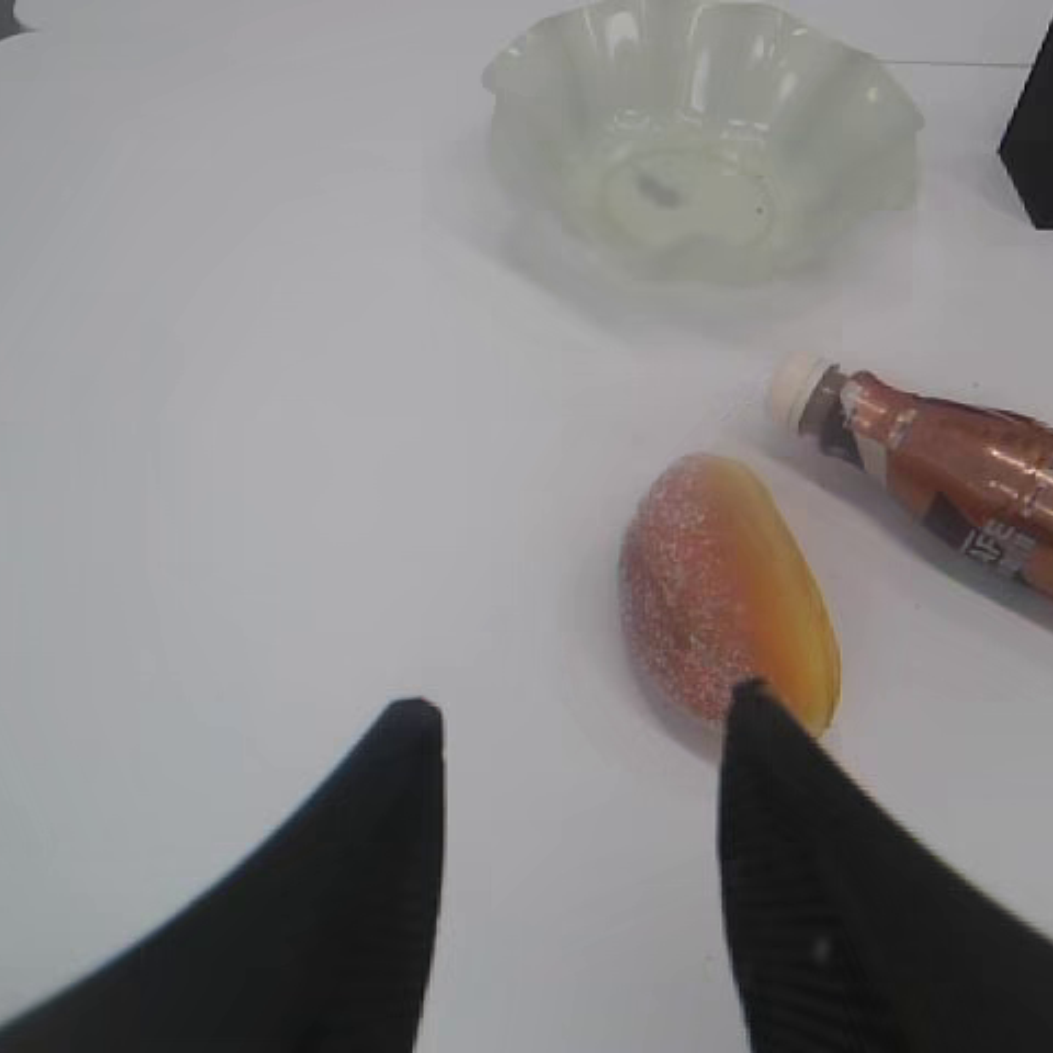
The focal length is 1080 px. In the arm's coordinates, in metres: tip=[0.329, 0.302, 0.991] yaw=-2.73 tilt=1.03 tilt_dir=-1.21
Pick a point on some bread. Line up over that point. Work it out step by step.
Bread: at (727, 589)
Going straight down, the gripper lands: below the image
Error right in the image: about 0.065 m
Error up in the image: about 0.141 m
Image right, in the arm's axes = (cos(yaw), sin(yaw)) = (cos(-2.73), sin(-2.73)) = (-0.916, -0.400)
Image up, in the arm's axes = (-sin(yaw), cos(yaw)) = (0.400, -0.916)
Move = error right * image right + error up * image up = 0.065 * (-0.916, -0.400) + 0.141 * (0.400, -0.916) = (-0.003, -0.155) m
New position = tip + move = (0.329, 0.302) + (-0.003, -0.155) = (0.326, 0.147) m
Length of the move = sqrt((-0.003)^2 + (-0.155)^2) = 0.155 m
Lined up to begin with (within 0.02 m)? 0.155 >= 0.02, so no
